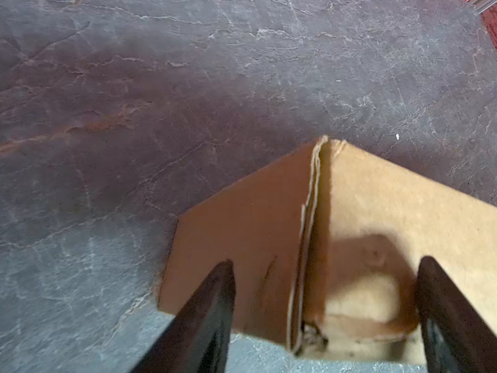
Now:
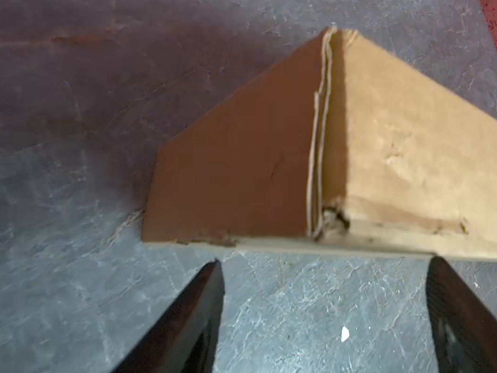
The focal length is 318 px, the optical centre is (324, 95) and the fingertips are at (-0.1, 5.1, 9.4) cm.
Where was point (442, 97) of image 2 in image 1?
[433, 193]
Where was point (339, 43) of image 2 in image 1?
[328, 153]
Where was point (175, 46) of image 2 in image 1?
[182, 123]
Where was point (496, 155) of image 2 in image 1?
out of view
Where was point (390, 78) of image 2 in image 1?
[376, 183]
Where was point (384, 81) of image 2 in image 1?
[370, 188]
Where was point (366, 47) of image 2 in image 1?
[352, 155]
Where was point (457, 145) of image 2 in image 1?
[449, 243]
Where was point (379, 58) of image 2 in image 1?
[366, 164]
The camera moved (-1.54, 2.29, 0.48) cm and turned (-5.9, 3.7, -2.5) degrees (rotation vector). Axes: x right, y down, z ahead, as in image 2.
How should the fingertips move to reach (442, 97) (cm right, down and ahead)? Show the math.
Match in image 1: (433, 193)
Lens distortion: small, but non-square pixels can throw off triangulation
Depth ~ 10.9 cm
Right of the camera = (x - centre x) * depth / focal length = (442 - 324) * 10.9 / 318 = 4.0 cm
Down from the camera = (y - centre y) * depth / focal length = (97 - 95) * 10.9 / 318 = 0.1 cm
From the fingertips = (right, down, depth) - fingertips = (4.0, 0.1, 10.9) - (-0.1, 5.1, 9.4) = (4.1, -5.0, 1.5) cm
Is that point where the fingertips would close? no
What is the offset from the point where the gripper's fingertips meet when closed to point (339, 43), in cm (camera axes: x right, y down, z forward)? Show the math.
Match in image 1: (328, 153)
Lens distortion: small, but non-square pixels can throw off triangulation
Depth ~ 8.6 cm
Right of the camera = (x - centre x) * depth / focal length = (339 - 324) * 8.6 / 318 = 0.4 cm
Down from the camera = (y - centre y) * depth / focal length = (43 - 95) * 8.6 / 318 = -1.4 cm
From the fingertips = (right, down, depth) - fingertips = (0.4, -1.4, 8.6) - (-0.1, 5.1, 9.4) = (0.5, -6.5, -0.8) cm
Is that point where the fingertips would close? no
